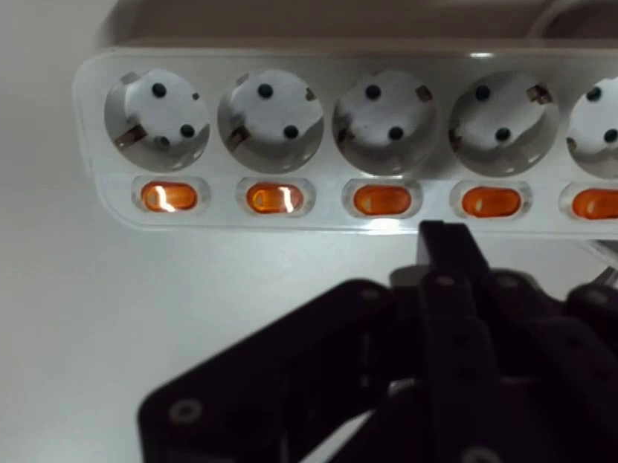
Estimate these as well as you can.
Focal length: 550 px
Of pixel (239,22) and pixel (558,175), pixel (239,22) is lower.
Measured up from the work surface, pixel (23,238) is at 0 mm.
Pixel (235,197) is 39 mm above the work surface.
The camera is 239 mm above the work surface.
